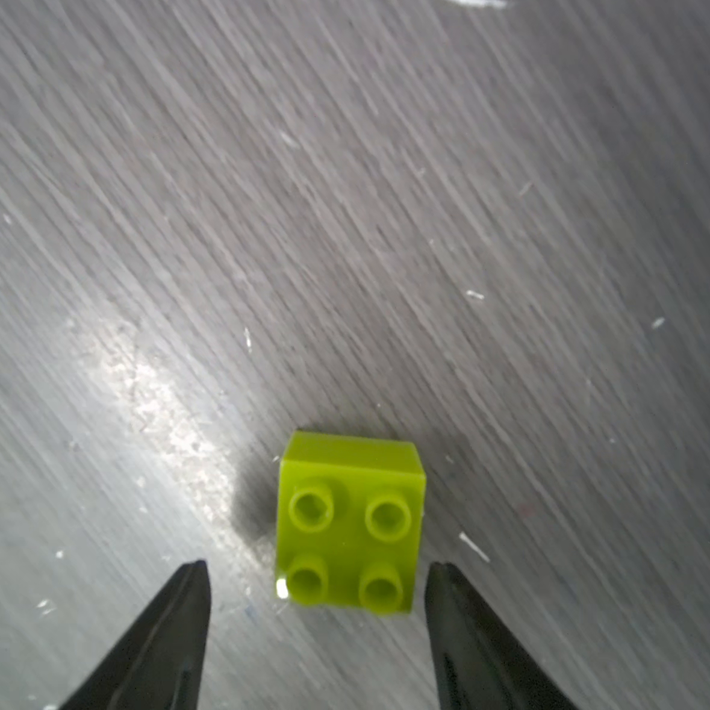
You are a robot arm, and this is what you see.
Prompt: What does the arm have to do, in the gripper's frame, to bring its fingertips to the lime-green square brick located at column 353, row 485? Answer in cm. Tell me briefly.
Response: Approximately 0.5cm to the right, 2.4cm up and 0.5cm forward.

